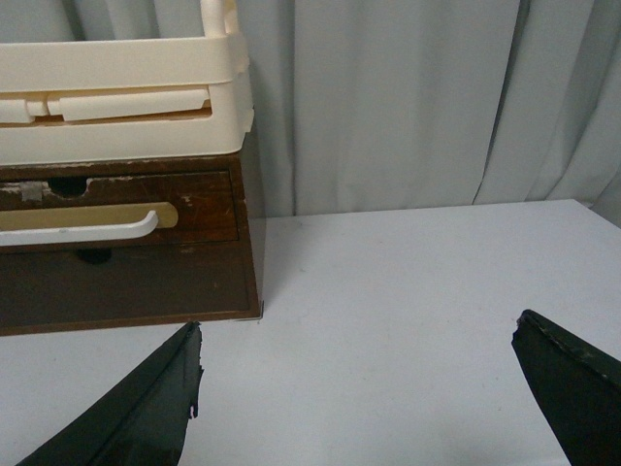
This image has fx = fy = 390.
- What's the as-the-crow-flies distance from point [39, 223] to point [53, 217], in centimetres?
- 1.7cm
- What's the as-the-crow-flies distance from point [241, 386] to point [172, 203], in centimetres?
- 20.4cm
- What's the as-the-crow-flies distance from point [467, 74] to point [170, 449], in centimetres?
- 64.9cm
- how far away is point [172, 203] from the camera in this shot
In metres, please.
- 0.392m
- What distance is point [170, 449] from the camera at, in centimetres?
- 8.3cm
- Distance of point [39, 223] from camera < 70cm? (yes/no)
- yes
